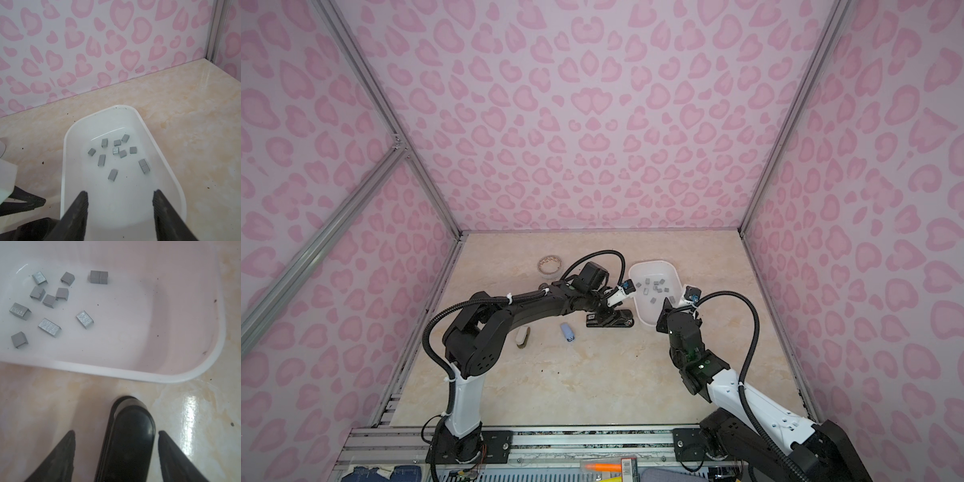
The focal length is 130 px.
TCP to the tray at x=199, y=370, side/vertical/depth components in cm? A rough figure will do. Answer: 6 centimetres to the right, 4 centimetres up and 2 centimetres forward in the hand's frame.
